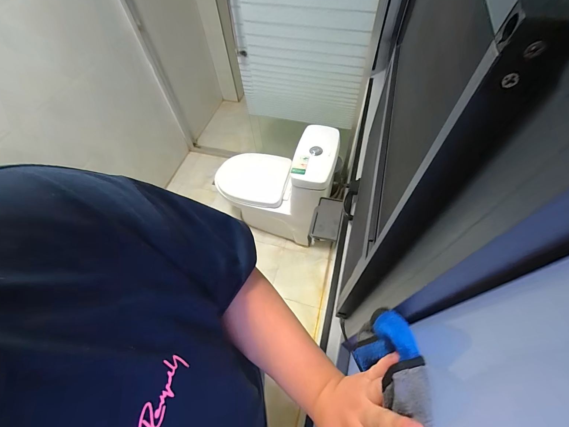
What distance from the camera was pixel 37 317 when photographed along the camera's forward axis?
15.7cm

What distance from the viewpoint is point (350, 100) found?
4.505 ft

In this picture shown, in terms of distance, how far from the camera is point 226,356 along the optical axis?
0.31m

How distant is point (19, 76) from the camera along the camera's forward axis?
1090 mm

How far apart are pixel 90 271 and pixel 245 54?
1.54 metres

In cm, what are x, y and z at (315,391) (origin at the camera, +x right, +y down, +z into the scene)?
(3.9, 22.3, 32.3)

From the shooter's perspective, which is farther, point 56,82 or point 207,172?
point 207,172

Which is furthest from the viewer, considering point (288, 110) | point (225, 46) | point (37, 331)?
point (225, 46)

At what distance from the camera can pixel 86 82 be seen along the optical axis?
1143 mm

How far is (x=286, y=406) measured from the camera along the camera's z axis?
1.19 m

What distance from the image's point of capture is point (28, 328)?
153mm

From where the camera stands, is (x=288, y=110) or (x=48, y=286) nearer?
(x=48, y=286)

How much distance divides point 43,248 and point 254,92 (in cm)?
166.1

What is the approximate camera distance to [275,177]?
1520mm

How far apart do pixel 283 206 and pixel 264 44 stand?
0.85 meters

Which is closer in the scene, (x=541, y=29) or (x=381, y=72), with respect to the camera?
(x=541, y=29)

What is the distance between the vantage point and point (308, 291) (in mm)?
1507

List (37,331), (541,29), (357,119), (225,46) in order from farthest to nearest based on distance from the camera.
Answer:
(225,46) → (357,119) → (37,331) → (541,29)

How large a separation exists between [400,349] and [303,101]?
4.945ft

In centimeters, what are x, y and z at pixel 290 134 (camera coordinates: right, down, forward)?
(4.0, -55.8, 180.4)

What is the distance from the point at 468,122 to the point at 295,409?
4.577 ft

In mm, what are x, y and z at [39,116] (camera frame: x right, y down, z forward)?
(-1197, -479, 1250)

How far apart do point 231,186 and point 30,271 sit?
4.594ft
